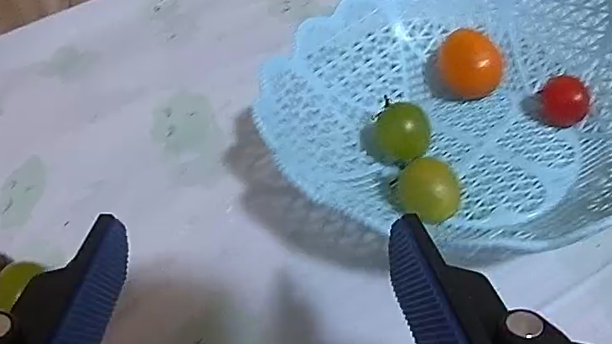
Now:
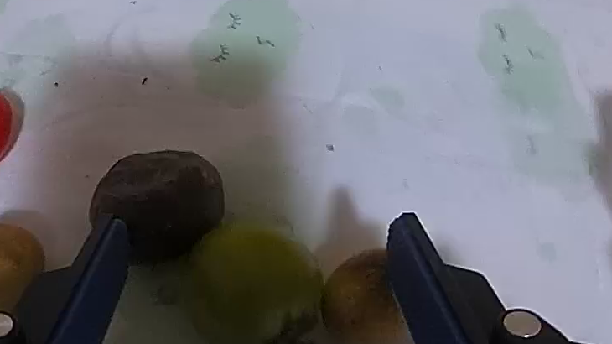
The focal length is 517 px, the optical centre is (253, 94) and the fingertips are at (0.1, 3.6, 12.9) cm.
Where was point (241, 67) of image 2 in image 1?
[19, 206]
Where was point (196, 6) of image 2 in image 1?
out of view
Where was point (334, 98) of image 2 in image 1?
[67, 199]
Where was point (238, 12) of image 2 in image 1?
[15, 178]
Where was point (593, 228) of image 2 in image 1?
[225, 194]
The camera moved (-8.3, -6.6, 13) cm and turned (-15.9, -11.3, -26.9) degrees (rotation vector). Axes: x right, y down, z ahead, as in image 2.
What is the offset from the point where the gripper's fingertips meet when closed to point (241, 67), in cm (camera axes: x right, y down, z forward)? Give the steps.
Same point in image 1: (19, 206)
Lens distortion: too large to triangulate
Depth by eye ≈ 20.2 cm
Right of the camera = (x − centre x) × depth ÷ focal length = (241 − 253) × 20.2 ÷ 517 = -0.5 cm
Down from the camera = (y − centre y) × depth ÷ focal length = (67 − 94) × 20.2 ÷ 517 = -1.1 cm
Offset = (right, down, depth) − fingertips = (-0.5, -1.1, 20.2) − (0.1, 3.6, 12.9) = (-0.6, -4.7, 7.3) cm
Would closing now pinch that exact spot? no
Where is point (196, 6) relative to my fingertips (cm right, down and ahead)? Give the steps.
Same point in image 1: out of view, so can't triangulate
Depth by eye ≈ 23.1 cm
Right of the camera = (x − centre x) × depth ÷ focal length = (196 − 253) × 23.1 ÷ 517 = -2.5 cm
Down from the camera = (y − centre y) × depth ÷ focal length = (6 − 94) × 23.1 ÷ 517 = -3.9 cm
Offset = (right, down, depth) − fingertips = (-2.5, -3.9, 23.1) − (0.1, 3.6, 12.9) = (-2.6, -7.5, 10.2) cm
Would closing now pinch that exact spot? no
